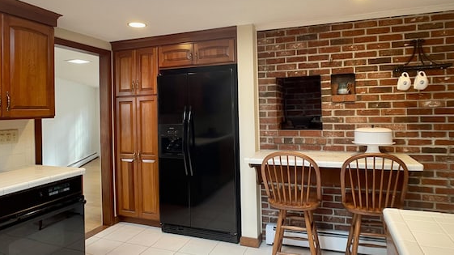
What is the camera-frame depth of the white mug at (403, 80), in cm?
249.0
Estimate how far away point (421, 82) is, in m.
2.424
